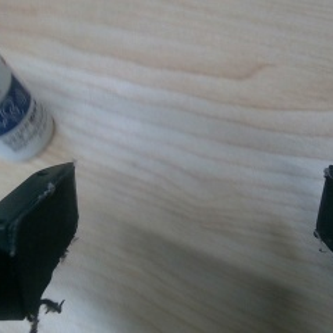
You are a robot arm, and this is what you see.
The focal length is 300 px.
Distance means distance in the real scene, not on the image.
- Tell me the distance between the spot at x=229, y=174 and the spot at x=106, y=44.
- 9.5 centimetres
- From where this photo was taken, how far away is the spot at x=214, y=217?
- 11.9 centimetres
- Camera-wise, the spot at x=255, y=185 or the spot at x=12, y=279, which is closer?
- the spot at x=12, y=279
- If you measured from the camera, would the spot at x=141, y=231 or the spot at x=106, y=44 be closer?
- the spot at x=141, y=231
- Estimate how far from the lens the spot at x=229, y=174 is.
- 12.6 centimetres
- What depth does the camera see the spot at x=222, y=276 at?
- 11.0 centimetres
